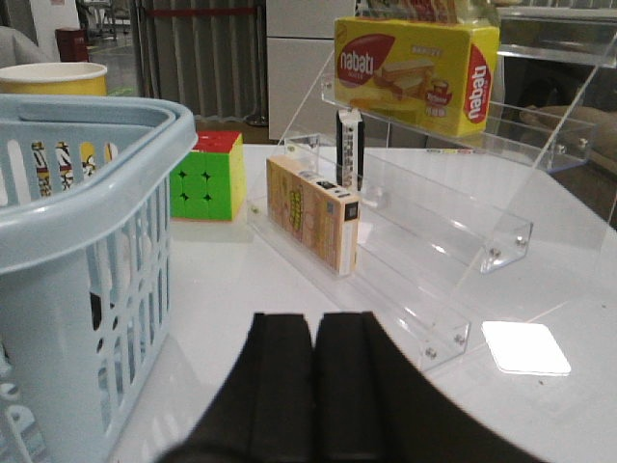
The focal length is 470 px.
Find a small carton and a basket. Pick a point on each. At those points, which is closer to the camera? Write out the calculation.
Small carton: pixel (422, 74), depth ≈ 44.7 cm
Basket: pixel (87, 161), depth ≈ 37.8 cm
Depths: 37.8 < 44.7
Closer to the camera: basket
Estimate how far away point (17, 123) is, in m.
0.37
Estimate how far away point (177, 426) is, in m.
0.32
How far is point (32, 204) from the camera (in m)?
0.18
